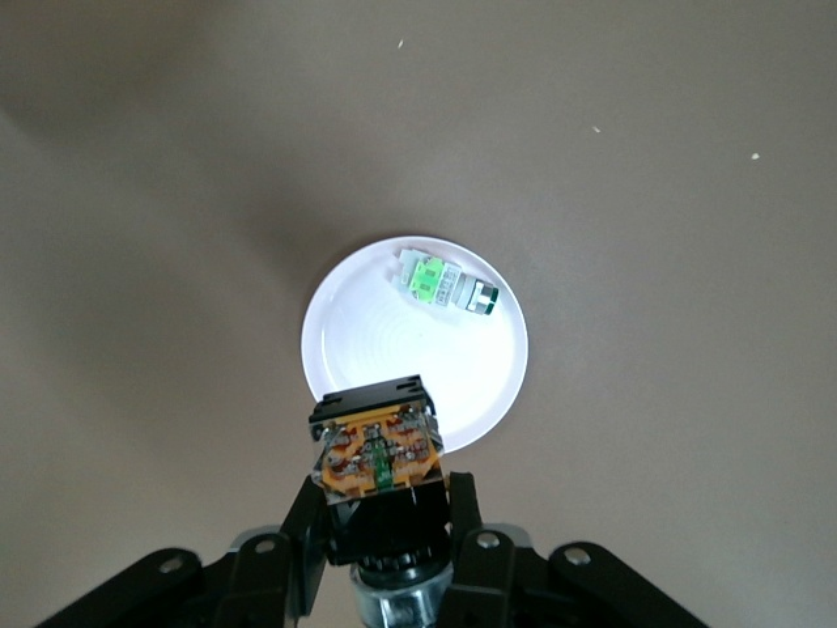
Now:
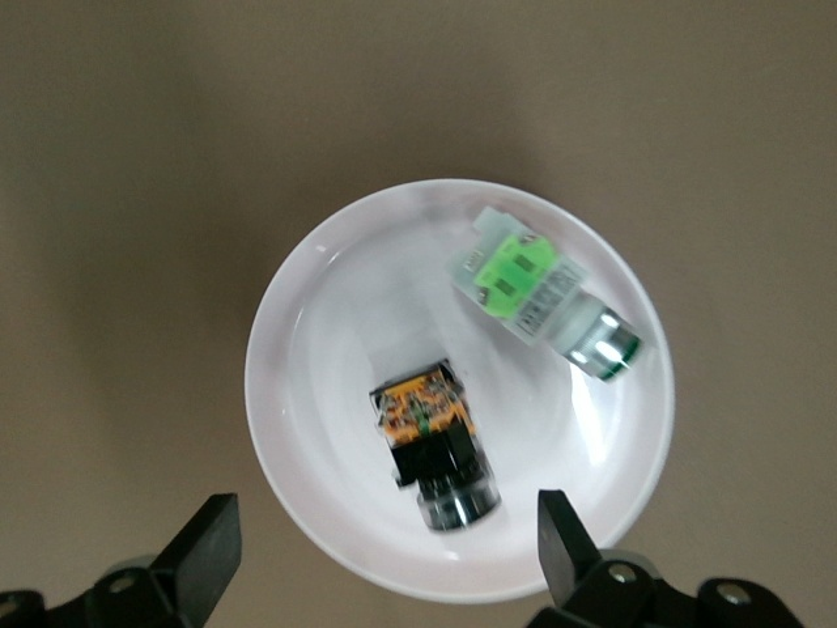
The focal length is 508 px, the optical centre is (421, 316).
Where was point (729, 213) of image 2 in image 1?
[521, 211]
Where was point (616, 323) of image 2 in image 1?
[483, 285]
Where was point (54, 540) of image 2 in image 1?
[219, 516]
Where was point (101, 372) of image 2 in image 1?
[214, 409]
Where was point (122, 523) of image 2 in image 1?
[257, 490]
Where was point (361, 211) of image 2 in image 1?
[338, 271]
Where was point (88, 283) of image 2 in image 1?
[188, 361]
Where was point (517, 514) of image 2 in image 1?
[472, 397]
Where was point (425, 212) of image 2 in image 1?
[371, 260]
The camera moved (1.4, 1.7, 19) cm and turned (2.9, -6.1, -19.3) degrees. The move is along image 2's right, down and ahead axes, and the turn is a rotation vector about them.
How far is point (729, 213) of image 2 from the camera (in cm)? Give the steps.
In image 1: (521, 211)
Lens distortion: small
Without the rotation = (521, 211) rotated by (-2.9, 6.1, 19.3) degrees = (602, 283)
Parallax in x = 602 - 729 = -127 px
Pixels from centre = 602 - 421 = 181 px
Depth = (focal length * move right - pixels from centre * move ahead) / parallax = (508 * 1.4 - 181 * 19) / (-127) = (711.2 - 3439) / (-127) = -2727.8 / (-127) = 21.5 cm
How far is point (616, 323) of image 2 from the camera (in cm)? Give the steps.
In image 1: (483, 285)
Lens distortion: small
Without the rotation = (483, 285) rotated by (-2.9, 6.1, 19.3) degrees = (540, 342)
Parallax in x = 540 - 616 = -76 px
Pixels from centre = 540 - 421 = 119 px
Depth = (focal length * move right - pixels from centre * move ahead) / parallax = (508 * 1.4 - 119 * 19) / (-76) = (711.2 - 2261) / (-76) = -1549.8 / (-76) = 20.4 cm
